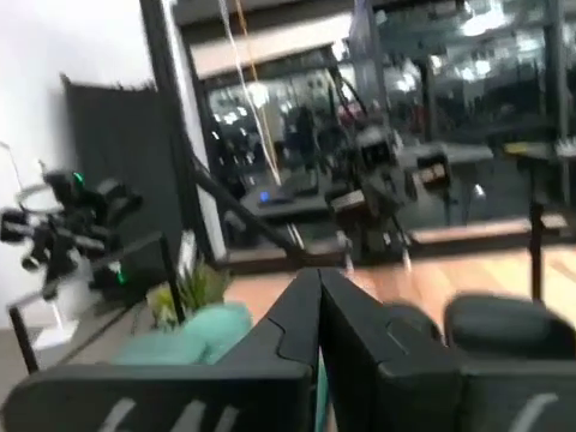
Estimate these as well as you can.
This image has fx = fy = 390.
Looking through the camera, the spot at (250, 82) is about 359 centimeters away.
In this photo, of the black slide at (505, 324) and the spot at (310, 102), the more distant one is the spot at (310, 102).
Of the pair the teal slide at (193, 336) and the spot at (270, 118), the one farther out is the spot at (270, 118).
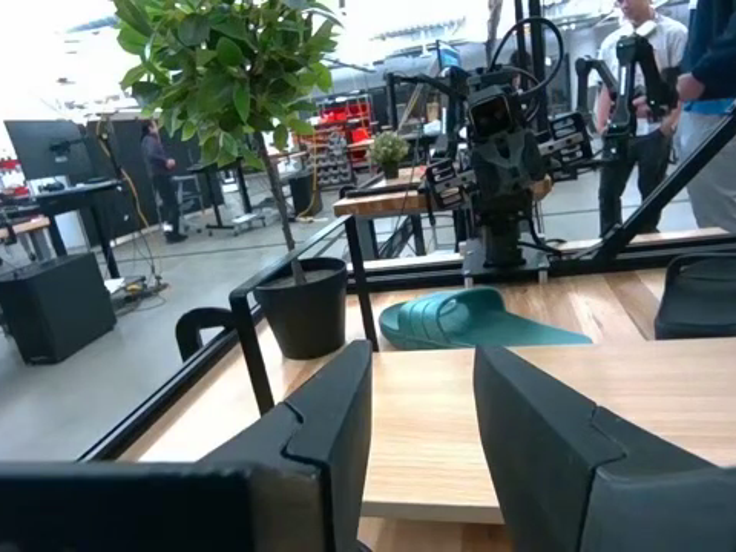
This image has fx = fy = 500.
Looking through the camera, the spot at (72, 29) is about 463 centimeters away.
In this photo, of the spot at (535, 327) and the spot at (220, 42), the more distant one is the spot at (535, 327).
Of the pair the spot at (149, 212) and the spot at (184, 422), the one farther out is the spot at (149, 212).
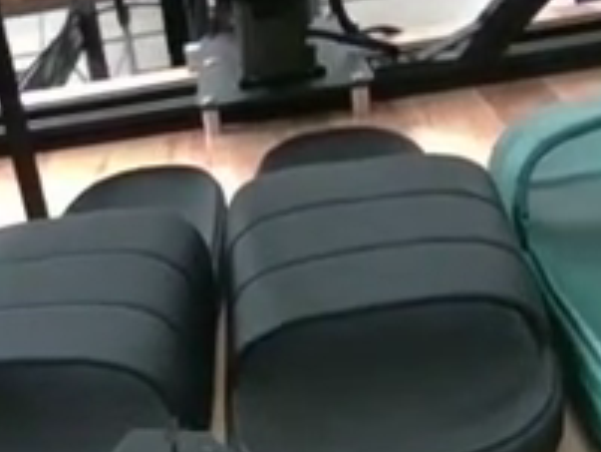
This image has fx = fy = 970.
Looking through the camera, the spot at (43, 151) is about 75 centimeters away.
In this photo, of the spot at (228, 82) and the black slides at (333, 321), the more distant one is the spot at (228, 82).
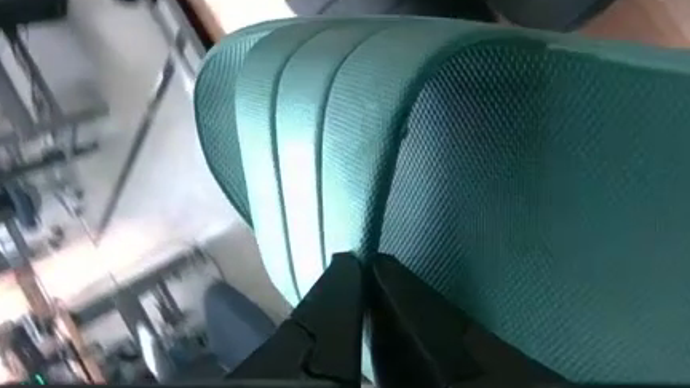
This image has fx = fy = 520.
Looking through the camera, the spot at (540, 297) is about 11 centimeters away.
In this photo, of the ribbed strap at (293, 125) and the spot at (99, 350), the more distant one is the spot at (99, 350).
